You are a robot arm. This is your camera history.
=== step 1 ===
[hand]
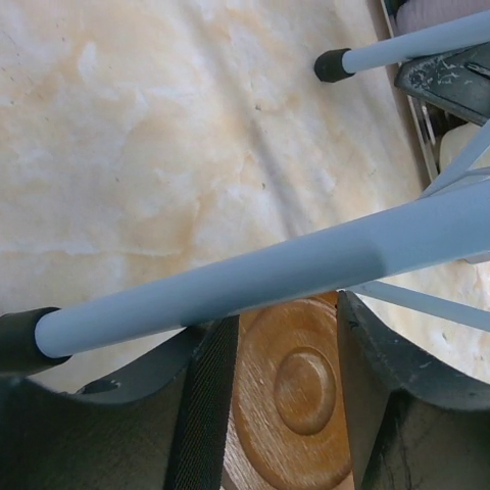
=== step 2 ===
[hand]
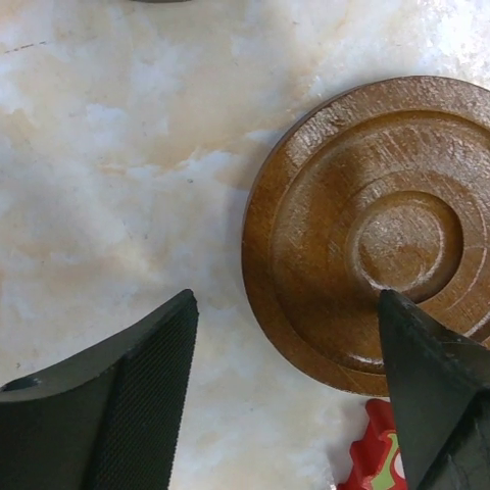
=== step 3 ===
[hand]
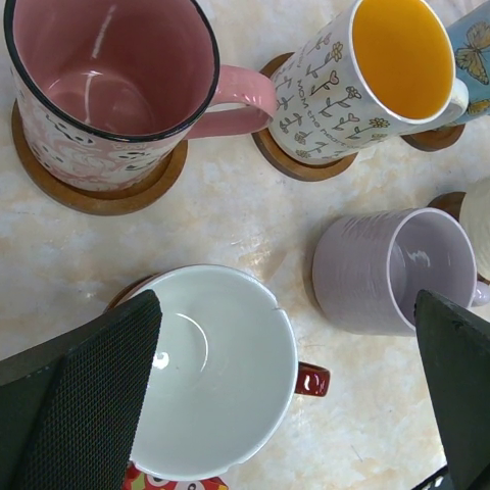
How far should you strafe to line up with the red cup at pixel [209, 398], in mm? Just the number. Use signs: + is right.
-49
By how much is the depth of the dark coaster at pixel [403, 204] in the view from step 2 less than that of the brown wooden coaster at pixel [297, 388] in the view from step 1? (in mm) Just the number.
62
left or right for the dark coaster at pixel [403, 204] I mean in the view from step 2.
right
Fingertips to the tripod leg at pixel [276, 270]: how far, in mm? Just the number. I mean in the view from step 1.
45
